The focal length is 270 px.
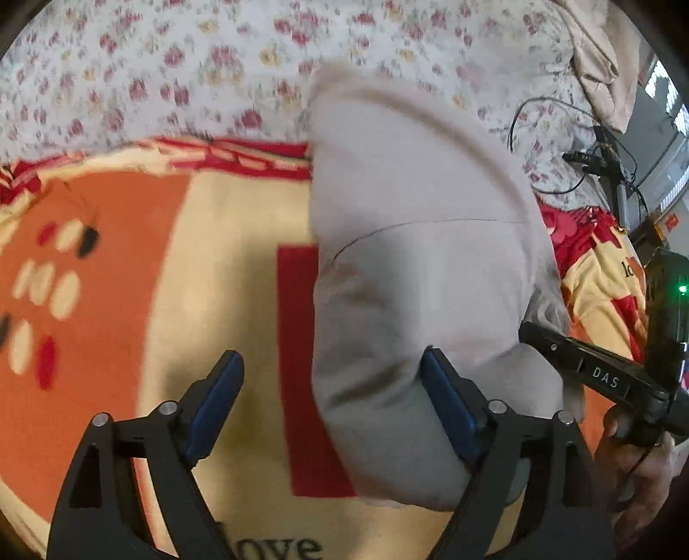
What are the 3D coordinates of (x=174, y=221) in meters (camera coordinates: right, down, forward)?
(-0.123, -0.048, 0.179)

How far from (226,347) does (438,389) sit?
0.111 m

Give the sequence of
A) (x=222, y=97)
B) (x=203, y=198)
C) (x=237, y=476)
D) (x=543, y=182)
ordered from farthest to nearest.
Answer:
(x=543, y=182) → (x=222, y=97) → (x=203, y=198) → (x=237, y=476)

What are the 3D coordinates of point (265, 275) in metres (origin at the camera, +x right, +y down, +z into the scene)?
(-0.043, -0.005, 0.172)

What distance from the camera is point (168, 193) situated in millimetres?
197

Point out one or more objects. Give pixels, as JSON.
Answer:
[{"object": "beige cloth", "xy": [603, 56]}, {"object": "floral sheet", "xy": [181, 73]}, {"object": "light grey garment", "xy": [414, 267]}]

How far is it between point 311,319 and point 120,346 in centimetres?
12.1

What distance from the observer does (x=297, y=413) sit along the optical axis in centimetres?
12.7

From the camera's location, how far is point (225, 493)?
0.092m

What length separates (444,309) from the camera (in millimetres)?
112

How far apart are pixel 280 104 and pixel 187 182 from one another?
0.447 feet

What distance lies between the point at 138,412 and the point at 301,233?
0.168 m

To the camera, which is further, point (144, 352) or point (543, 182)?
point (543, 182)

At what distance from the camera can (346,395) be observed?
9.9 centimetres

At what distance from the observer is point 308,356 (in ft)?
0.482

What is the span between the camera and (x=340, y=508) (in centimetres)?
10.1

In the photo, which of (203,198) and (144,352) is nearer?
(144,352)

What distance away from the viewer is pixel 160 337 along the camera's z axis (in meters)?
0.128
